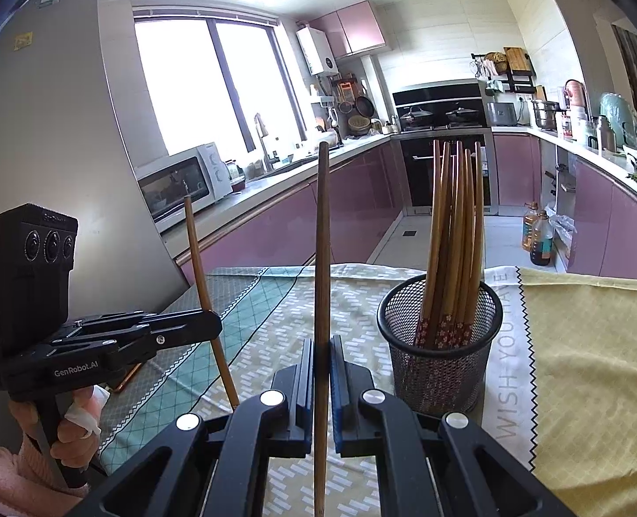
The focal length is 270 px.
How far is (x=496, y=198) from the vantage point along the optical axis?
6.330 ft

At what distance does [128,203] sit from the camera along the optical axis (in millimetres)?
476

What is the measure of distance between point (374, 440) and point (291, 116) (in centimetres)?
255.0

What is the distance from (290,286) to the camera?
440 mm

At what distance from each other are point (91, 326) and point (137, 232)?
447 mm

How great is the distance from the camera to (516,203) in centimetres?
184.0

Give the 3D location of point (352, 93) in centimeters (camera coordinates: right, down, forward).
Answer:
(35.0, -173.7, 243.5)

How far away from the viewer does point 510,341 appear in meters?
0.216

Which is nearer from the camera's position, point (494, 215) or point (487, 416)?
point (487, 416)

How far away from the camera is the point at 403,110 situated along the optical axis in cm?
228.5

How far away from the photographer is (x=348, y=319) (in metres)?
0.331

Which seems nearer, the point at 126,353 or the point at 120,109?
the point at 126,353

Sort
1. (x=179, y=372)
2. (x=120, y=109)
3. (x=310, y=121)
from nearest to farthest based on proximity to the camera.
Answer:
1. (x=179, y=372)
2. (x=120, y=109)
3. (x=310, y=121)

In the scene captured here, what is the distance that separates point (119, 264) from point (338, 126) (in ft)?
7.852

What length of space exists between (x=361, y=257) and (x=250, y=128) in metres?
1.224

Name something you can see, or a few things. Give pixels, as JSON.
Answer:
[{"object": "darker chopstick", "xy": [323, 249]}, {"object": "black mesh holder", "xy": [440, 354]}, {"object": "yellow cloth", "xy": [590, 371]}]

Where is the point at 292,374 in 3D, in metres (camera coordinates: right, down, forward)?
(-0.009, 0.042, 0.092)

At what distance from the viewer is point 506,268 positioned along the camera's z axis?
0.984 feet
